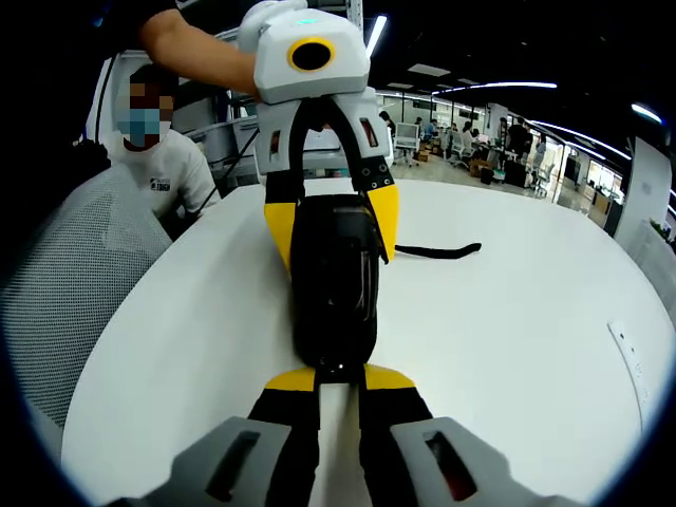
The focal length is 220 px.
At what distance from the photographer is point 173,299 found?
172 mm

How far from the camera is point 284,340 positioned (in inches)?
5.69

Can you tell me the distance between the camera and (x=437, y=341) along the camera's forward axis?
139 millimetres

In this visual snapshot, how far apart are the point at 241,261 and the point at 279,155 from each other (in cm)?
13.1

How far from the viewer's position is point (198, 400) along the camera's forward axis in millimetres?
99

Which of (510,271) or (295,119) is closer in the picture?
(295,119)

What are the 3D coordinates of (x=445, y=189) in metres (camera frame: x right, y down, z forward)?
(0.220, -0.152, 0.421)

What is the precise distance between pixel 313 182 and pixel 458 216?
30.0 cm

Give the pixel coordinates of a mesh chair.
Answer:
(74, 286)

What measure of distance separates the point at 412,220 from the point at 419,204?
0.068 metres

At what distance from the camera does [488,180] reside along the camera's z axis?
3268mm

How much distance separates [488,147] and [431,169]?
1.465m

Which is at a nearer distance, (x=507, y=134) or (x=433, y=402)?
(x=433, y=402)

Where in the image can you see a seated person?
[160,158]

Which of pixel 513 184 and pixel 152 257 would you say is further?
pixel 513 184

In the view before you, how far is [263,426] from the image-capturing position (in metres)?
0.053

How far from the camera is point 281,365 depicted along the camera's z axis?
12.8 cm

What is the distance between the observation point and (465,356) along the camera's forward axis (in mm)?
127

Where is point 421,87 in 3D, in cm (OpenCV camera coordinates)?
(213.9, -463.8, 432.2)

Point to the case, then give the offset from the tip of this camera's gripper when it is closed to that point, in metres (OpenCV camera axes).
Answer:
(333, 286), offset (-0.008, -0.050, -0.025)
